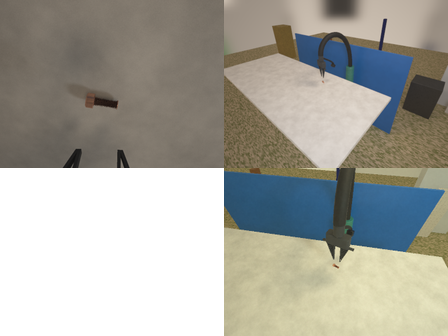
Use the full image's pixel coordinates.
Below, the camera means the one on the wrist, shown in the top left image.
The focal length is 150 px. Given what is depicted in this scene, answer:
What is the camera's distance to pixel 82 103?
17.2cm

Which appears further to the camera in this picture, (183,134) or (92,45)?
(183,134)

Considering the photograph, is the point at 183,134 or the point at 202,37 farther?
the point at 183,134

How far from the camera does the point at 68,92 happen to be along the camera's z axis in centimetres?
16.7

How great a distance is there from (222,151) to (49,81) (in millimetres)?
224

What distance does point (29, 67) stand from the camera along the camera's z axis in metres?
0.156

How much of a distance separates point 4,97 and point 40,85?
0.158 ft

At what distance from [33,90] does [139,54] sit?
11.9 centimetres

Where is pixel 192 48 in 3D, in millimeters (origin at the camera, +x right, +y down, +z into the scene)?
(72, -32, 136)

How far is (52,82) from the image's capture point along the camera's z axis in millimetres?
163

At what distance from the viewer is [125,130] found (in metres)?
0.186

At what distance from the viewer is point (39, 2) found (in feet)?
0.421

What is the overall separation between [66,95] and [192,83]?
0.430ft

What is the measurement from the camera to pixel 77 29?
136 mm

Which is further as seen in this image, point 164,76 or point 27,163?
point 27,163

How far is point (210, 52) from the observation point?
13.6cm

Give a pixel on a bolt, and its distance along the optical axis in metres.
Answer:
(96, 101), 0.157 metres

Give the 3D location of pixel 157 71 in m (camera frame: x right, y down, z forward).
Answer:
(0.045, -0.013, 0.148)
